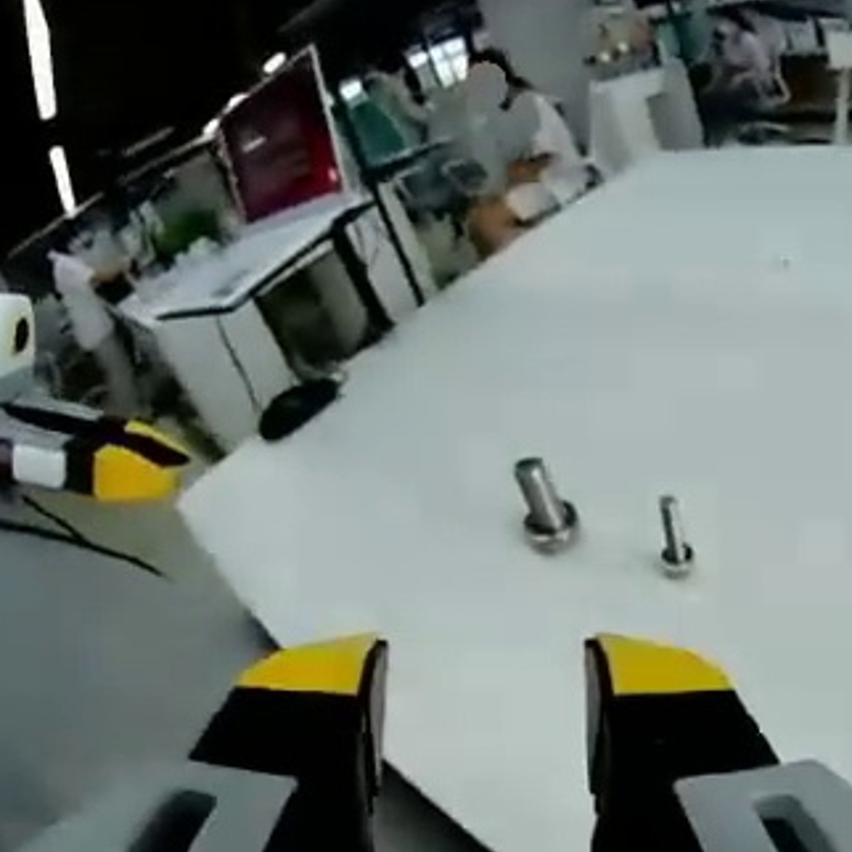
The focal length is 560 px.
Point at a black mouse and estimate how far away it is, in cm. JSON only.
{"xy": [295, 406], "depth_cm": 65.5}
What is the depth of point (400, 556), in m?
0.401
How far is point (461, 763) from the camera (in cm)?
24.8
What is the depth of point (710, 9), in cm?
396.2
